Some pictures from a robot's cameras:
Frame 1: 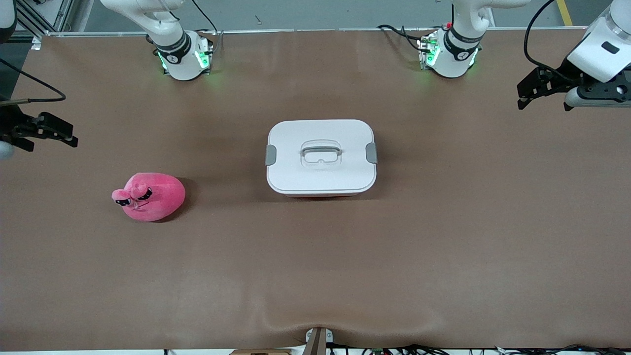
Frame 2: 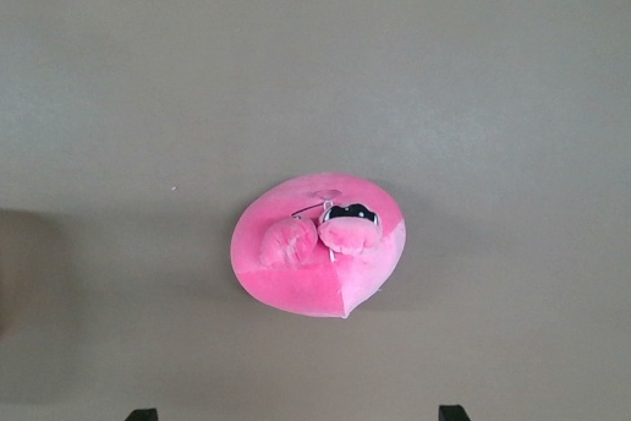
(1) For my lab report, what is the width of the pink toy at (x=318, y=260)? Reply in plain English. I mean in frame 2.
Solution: That'd be about 183 mm.
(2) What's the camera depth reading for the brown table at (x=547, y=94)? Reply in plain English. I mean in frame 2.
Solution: It's 536 mm away.
